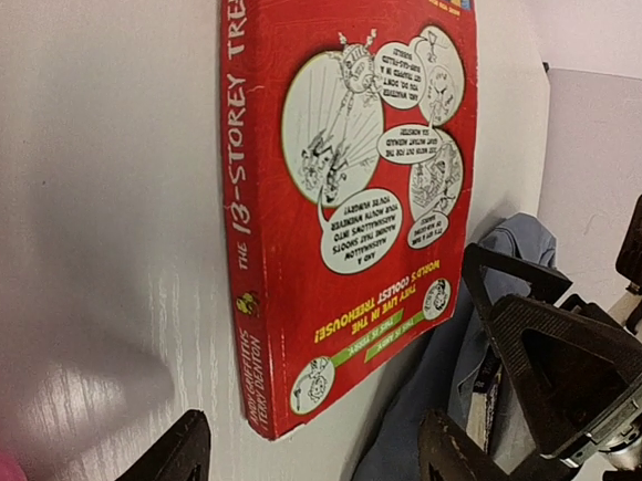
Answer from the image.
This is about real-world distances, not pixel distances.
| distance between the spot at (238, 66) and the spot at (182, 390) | 9.2 centimeters |
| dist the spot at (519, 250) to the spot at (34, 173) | 35.2 centimeters |
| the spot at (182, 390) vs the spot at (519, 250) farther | The spot at (519, 250) |
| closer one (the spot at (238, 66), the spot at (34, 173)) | The spot at (34, 173) |
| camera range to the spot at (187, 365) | 10.2 centimeters |
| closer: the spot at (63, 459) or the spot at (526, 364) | The spot at (63, 459) |
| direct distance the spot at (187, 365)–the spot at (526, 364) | 12.9 centimeters |
